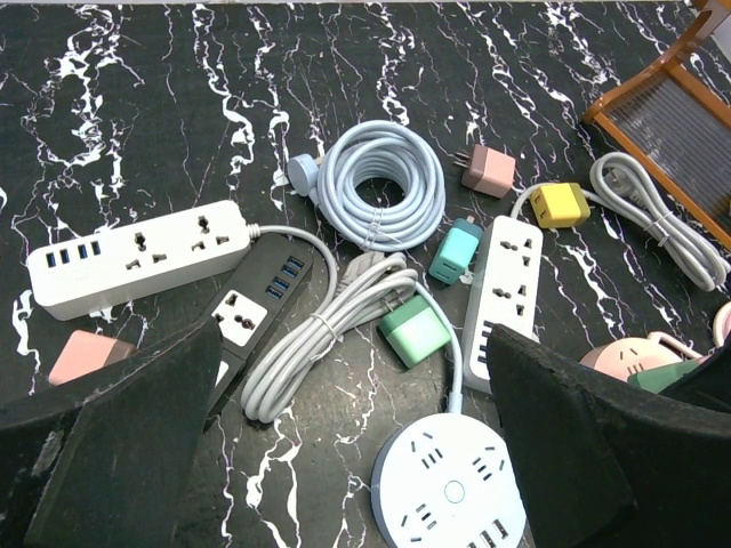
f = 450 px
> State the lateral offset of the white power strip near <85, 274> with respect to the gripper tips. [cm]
Left by 19.9 centimeters.
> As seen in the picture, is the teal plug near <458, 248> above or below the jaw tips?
Above.
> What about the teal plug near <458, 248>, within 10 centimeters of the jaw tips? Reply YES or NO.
NO.
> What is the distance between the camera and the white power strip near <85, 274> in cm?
~32.7 centimeters.
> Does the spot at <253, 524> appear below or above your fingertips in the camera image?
Below.
